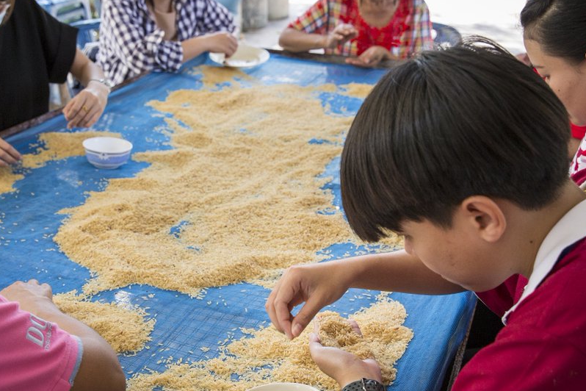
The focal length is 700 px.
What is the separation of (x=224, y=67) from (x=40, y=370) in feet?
8.47

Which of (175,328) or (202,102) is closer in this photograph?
(175,328)

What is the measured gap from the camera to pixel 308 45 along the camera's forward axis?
12.4 ft

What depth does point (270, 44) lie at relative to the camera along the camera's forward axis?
717 cm

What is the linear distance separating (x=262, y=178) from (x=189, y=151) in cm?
35

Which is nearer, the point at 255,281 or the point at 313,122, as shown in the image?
the point at 255,281

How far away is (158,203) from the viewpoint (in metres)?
2.11

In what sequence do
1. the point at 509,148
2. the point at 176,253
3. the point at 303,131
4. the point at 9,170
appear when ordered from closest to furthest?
the point at 509,148
the point at 176,253
the point at 9,170
the point at 303,131

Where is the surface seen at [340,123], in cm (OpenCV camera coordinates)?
(19, -29, 281)

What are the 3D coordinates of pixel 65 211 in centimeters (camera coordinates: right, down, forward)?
(-68, 5, 205)

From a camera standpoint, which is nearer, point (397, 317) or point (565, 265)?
point (565, 265)

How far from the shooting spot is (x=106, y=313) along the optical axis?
1.57 m

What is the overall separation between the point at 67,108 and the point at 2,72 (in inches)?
14.2

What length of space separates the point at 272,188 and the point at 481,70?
129 cm

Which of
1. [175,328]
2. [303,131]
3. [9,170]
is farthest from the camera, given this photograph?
[303,131]

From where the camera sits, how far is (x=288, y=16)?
8.52 meters

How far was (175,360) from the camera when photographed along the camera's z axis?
4.70 ft

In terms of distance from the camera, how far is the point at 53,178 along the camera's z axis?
89.0 inches

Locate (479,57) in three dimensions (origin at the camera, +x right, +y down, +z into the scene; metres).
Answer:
(0.27, -0.20, 1.04)

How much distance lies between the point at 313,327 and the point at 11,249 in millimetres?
866

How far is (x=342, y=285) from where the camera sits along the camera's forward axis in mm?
1493

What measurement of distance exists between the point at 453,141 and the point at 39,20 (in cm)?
240

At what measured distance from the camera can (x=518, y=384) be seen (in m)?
0.91
